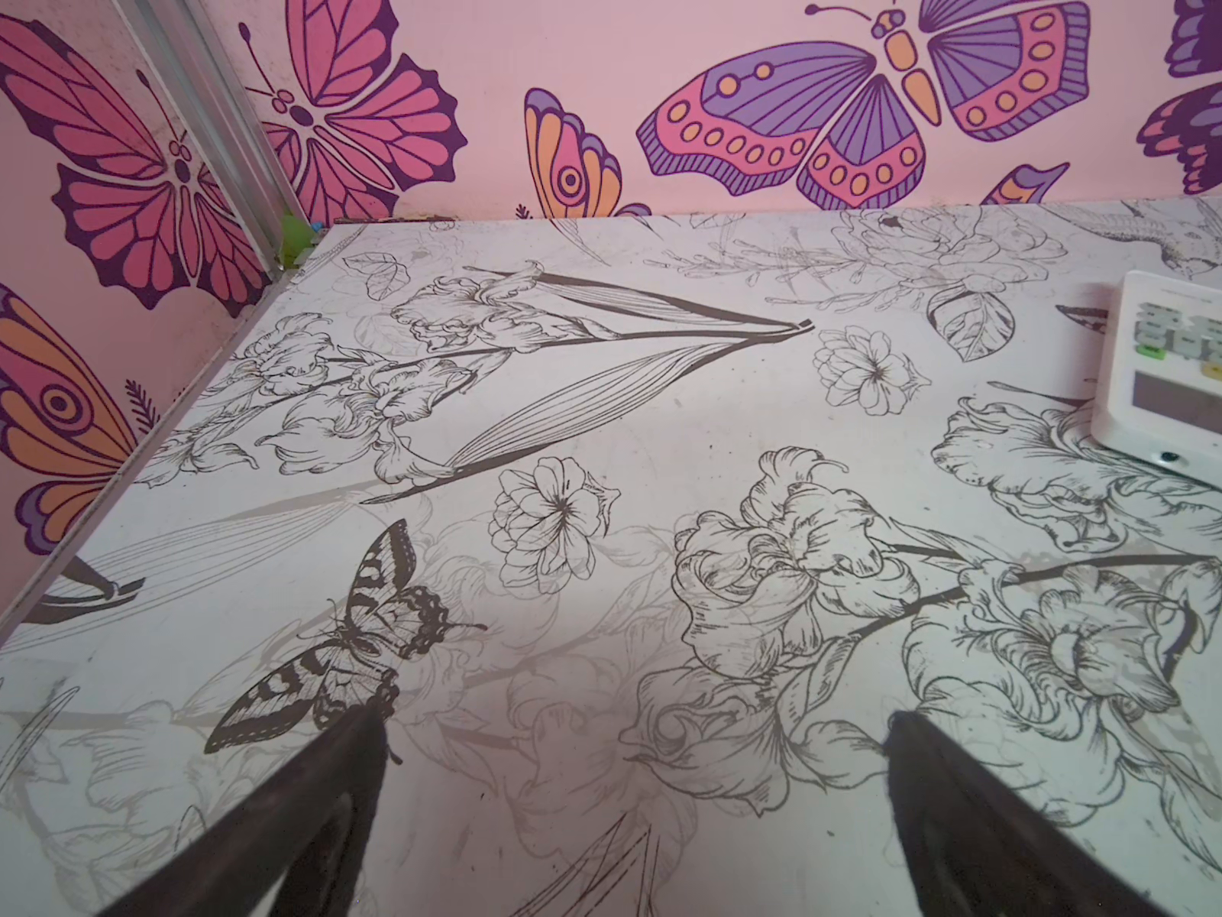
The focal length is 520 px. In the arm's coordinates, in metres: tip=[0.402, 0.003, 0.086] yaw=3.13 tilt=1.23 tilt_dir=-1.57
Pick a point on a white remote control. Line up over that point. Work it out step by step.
White remote control: at (1181, 403)
Where the gripper would land: (637, 832)
Error right in the picture ≈ 0.237 m
Error up in the picture ≈ 0.134 m
Picture right, in the arm's axes = (cos(yaw), sin(yaw)) = (cos(3.13), sin(3.13)) = (-1.000, 0.012)
Picture up, in the arm's axes = (-sin(yaw), cos(yaw)) = (-0.012, -1.000)
Move = error right × picture right + error up × picture up = 0.237 × (-1.000, 0.012) + 0.134 × (-0.012, -1.000) = (-0.239, -0.131) m
New position = tip + move = (0.402, 0.003) + (-0.239, -0.131) = (0.163, -0.128) m
Length of the move = √((-0.239)² + (-0.131)²) = 0.273 m
Lined up to begin with (within 0.02 m)? 0.273 ≥ 0.02, so no
